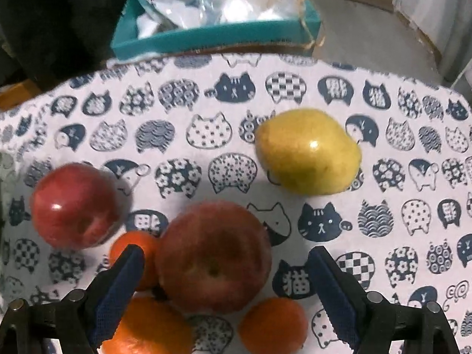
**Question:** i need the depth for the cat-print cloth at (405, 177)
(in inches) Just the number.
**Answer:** 7.1

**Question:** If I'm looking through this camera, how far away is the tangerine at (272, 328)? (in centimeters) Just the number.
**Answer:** 12.0

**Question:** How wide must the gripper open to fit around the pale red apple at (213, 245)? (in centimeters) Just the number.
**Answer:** 6.8

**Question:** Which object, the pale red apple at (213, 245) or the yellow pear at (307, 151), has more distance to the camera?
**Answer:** yellow pear

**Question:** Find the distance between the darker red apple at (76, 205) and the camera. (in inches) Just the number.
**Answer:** 5.1

